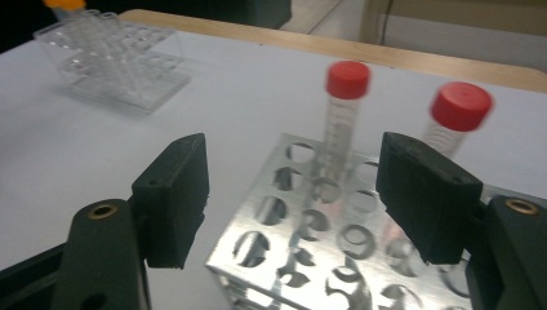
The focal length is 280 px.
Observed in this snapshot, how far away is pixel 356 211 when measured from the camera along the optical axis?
15.0 centimetres

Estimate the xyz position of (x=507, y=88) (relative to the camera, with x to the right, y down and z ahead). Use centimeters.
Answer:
(28.4, -8.0, 33.7)

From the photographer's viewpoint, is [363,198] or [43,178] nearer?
[363,198]

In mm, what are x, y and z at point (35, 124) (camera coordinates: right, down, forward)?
(-286, -36, 334)

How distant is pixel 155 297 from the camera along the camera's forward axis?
0.194 m

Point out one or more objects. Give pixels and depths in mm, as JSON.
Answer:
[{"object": "metal rack", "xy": [303, 238], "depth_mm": 141}]

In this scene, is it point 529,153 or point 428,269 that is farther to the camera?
point 529,153

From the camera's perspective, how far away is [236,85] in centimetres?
37.2

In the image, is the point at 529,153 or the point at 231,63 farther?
the point at 231,63

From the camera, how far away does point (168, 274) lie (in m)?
0.205

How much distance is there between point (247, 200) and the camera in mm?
158

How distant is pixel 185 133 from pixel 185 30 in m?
0.338

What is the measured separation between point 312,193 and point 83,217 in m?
0.116

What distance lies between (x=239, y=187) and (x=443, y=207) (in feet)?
0.655

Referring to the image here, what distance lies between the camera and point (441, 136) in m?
0.123

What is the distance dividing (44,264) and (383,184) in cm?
9.7

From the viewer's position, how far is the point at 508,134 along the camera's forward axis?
0.284 metres

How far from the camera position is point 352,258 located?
132 millimetres
